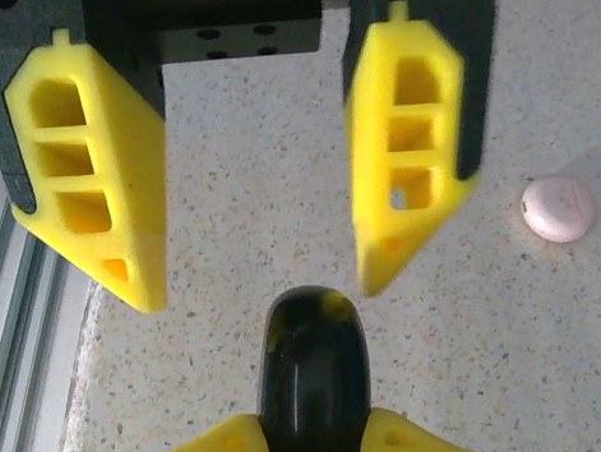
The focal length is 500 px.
What's the camera depth reading for pixel <215, 308>? (Unit: m)
Answer: 0.300 m
How much distance separates the camera from pixel <396, 72>? (Unit: m)
Answer: 0.104 m
Give me the range from the camera to pixel <237, 51>. (Unit: m)
Answer: 0.156 m
In this picture, how far from the camera is pixel <240, 429>? (Unit: m)
Answer: 0.081 m
Nearer to camera: pixel <281, 49>, or pixel <118, 291>?
Answer: Pixel <118, 291>
camera to pixel <220, 19> distance pls
(Unit: m)
Answer: 0.139 m
Taking depth into account, what's the distance between pixel <237, 51> and pixel <281, 49>? (Unit: m)
Answer: 0.013 m
